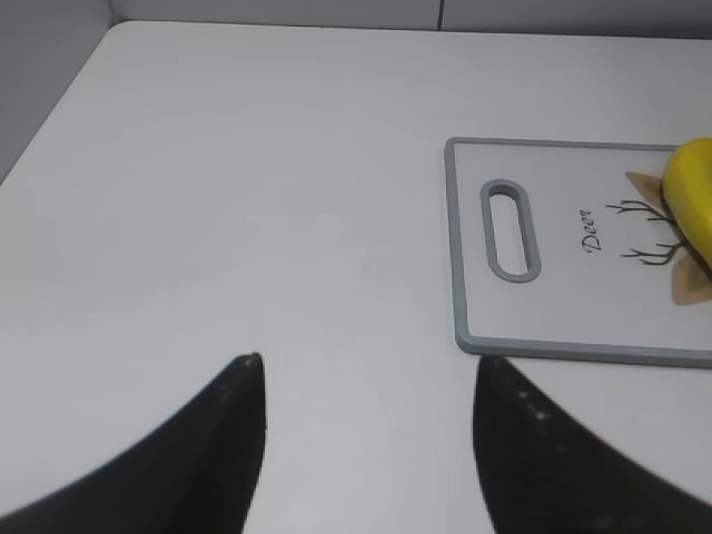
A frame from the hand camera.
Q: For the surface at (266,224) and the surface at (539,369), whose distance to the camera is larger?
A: the surface at (266,224)
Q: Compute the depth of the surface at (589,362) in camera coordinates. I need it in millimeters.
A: 376 millimetres
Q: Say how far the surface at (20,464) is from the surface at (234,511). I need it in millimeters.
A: 300 millimetres
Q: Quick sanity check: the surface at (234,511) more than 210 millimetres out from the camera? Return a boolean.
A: false
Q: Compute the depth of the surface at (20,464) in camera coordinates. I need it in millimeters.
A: 326 millimetres
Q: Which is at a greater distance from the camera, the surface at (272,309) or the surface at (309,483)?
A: the surface at (272,309)
